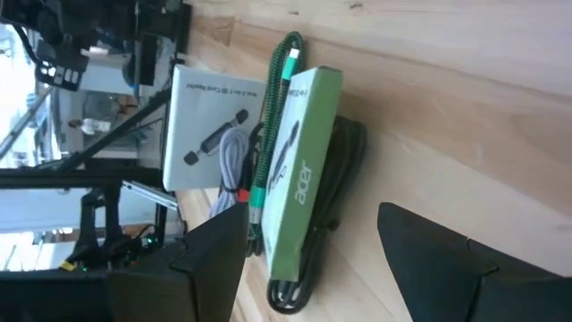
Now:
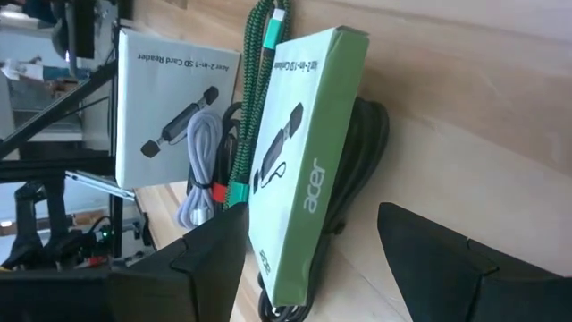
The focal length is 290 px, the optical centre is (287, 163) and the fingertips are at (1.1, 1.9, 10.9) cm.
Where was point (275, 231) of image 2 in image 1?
[275, 218]
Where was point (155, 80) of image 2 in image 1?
[198, 104]
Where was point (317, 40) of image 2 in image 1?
[309, 75]
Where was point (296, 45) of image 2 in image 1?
[300, 77]
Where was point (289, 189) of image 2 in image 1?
[286, 185]
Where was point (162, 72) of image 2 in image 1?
[204, 98]
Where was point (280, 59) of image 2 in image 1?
[291, 88]
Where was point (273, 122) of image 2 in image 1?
[283, 136]
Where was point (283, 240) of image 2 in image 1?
[280, 223]
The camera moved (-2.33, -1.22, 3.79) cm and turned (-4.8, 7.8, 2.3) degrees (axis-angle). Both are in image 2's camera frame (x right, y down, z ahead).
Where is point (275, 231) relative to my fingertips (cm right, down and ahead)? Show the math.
In image 1: (275, 218)
Lens distortion: small
With the camera's turn undone = (275, 218) rotated by (4.8, -7.8, -2.3) degrees = (237, 195)
Parallax in x = 237 - 275 = -38 px
Pixels from centre = 237 - 287 = -50 px
Depth = (focal length · move right - pixels from centre · move ahead) / parallax = (290 · (-2.33) - (-50) · 3.79) / (-38) = (-675.7 - (-189.5)) / (-38) = -486.2 / (-38) = 12.8 cm
Right of the camera = (x - centre x) · depth / focal length = (275 - 287) · 12.8 / 290 = -0.5 cm
Down from the camera = (y - centre y) · depth / focal length = (231 - 163) · 12.8 / 290 = 3.0 cm
Offset = (right, down, depth) - fingertips = (-0.5, 3.0, 12.8) - (1.1, 1.9, 10.9) = (-1.6, 1.1, 1.9) cm
Between the fingers? maybe
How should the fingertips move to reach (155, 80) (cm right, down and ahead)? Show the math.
In image 1: (198, 104)
Lens distortion: small
With the camera's turn undone = (198, 104) rotated by (4.8, -7.8, -2.3) degrees = (147, 79)
Parallax in x = 147 - 155 = -8 px, too small to triangulate
Depth ≈ 20.7 cm
Right of the camera = (x - centre x) · depth / focal length = (155 - 287) · 20.7 / 290 = -9.4 cm
Down from the camera = (y - centre y) · depth / focal length = (80 - 163) · 20.7 / 290 = -5.9 cm
Offset = (right, down, depth) - fingertips = (-9.4, -5.9, 20.7) - (1.1, 1.9, 10.9) = (-10.5, -7.8, 9.8) cm
Between the fingers? no
